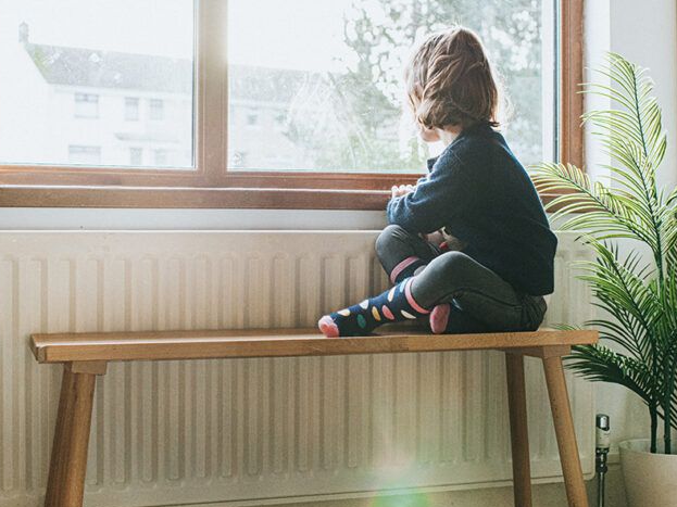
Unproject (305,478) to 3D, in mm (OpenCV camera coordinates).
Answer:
(-79, 543, 2340)

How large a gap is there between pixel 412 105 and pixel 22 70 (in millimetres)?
957

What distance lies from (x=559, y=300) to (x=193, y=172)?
102 centimetres

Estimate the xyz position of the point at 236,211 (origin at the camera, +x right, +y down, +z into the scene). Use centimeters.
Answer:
(-26, -11, 245)

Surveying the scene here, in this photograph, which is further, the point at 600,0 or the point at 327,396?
the point at 600,0

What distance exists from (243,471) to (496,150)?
955 millimetres

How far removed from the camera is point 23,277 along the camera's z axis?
2.12 m

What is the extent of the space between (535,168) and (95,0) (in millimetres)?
1222

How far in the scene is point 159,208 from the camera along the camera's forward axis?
7.75 feet

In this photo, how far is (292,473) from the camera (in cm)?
233

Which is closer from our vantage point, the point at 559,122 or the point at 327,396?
the point at 327,396

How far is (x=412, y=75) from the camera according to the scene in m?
2.38

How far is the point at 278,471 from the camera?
7.64 feet

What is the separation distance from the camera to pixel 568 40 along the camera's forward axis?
289 centimetres

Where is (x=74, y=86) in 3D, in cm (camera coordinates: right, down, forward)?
(-66, -42, 241)

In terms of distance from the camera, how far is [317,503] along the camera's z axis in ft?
8.08

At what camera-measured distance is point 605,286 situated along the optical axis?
2.46m

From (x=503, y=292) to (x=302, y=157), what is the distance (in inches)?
29.0

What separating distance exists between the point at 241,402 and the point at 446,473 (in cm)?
58

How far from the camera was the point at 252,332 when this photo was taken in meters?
2.18

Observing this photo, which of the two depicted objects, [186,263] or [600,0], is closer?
[186,263]
